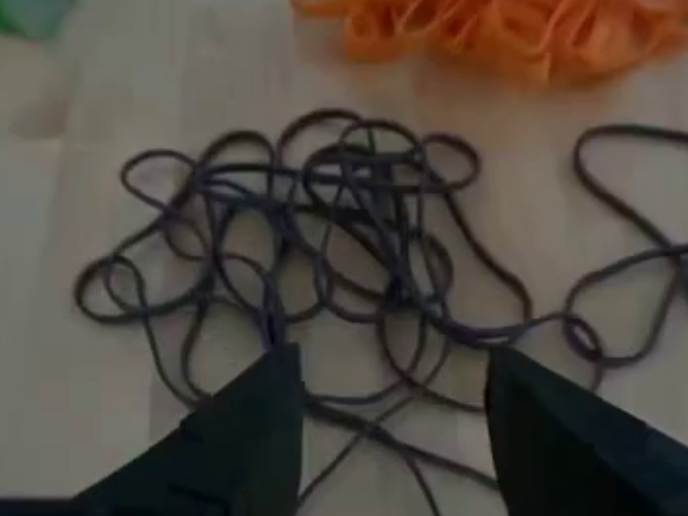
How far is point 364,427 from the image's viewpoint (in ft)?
0.556

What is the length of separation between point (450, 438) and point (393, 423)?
0.050 feet

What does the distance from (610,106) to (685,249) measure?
60 mm

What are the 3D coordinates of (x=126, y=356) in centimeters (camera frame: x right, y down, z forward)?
(-6.4, 2.9, 18.3)

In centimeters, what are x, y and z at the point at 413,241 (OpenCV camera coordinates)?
(2.1, -0.5, 19.9)

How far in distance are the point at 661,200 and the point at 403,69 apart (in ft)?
0.326

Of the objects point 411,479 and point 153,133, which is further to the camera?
point 153,133

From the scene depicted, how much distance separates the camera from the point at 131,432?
0.172 metres

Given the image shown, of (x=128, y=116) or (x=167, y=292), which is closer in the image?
(x=167, y=292)

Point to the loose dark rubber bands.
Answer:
(341, 247)

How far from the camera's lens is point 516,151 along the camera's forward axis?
0.215m

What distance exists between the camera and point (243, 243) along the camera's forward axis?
0.200 metres

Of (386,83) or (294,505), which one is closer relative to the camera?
(294,505)

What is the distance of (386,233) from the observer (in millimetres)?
200

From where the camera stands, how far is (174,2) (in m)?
0.263

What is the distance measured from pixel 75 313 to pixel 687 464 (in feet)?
0.567

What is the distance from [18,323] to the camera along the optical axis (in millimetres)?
191

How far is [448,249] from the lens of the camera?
0.645 feet
